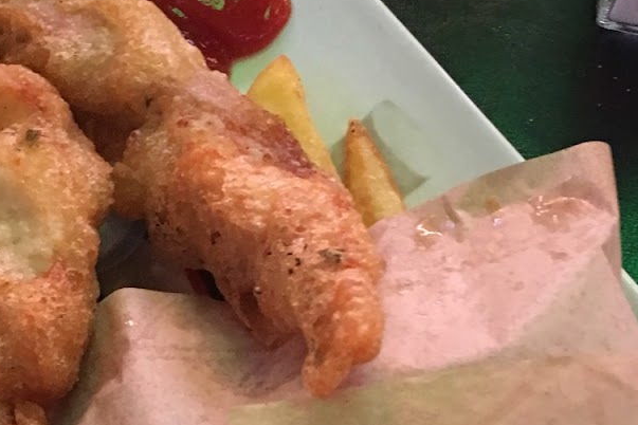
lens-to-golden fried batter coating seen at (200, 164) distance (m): 0.396
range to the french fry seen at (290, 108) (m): 0.427
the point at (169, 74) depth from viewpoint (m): 0.416
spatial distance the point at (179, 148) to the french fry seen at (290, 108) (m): 0.036
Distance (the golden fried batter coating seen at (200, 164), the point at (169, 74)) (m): 0.032
